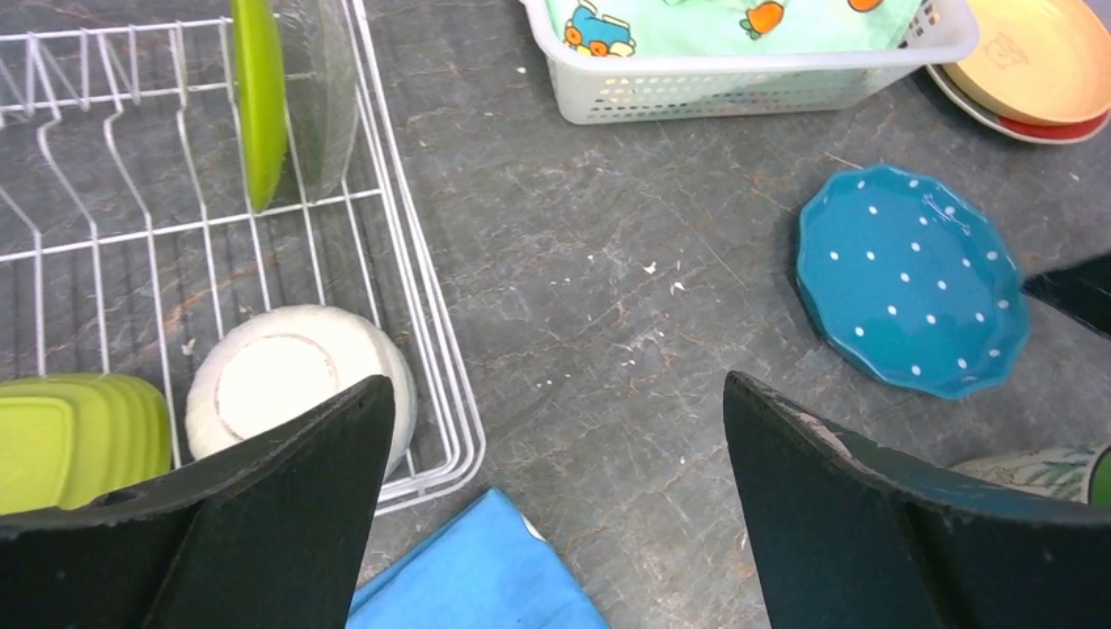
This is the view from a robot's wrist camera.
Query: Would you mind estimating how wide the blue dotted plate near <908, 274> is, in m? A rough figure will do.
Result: 0.19 meters
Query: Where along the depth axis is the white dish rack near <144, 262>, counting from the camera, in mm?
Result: 366 millimeters
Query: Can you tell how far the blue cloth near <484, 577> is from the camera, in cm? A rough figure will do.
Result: 32 centimeters
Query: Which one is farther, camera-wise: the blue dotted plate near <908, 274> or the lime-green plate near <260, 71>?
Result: The blue dotted plate
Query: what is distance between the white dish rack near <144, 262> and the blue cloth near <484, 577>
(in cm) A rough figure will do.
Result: 30 centimeters
